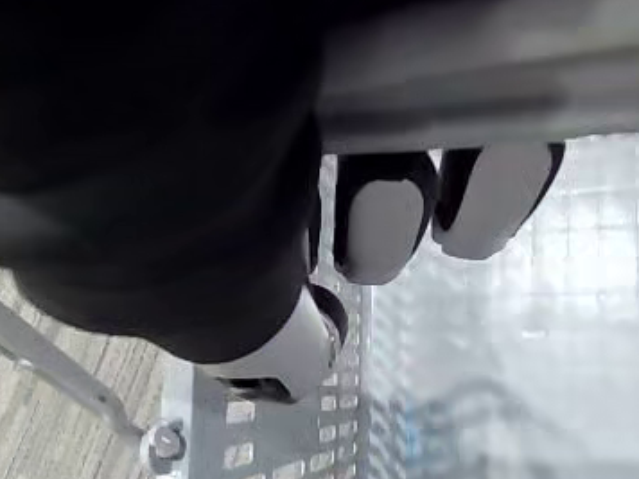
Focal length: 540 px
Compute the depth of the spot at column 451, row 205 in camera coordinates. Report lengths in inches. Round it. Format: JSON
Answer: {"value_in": 4}
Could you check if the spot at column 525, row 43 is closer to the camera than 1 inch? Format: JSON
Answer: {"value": false}
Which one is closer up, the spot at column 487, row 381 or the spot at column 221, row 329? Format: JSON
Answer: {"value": "spot at column 221, row 329"}
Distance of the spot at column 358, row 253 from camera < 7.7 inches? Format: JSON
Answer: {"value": true}
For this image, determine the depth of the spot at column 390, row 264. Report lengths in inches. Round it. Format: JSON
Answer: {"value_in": 4}
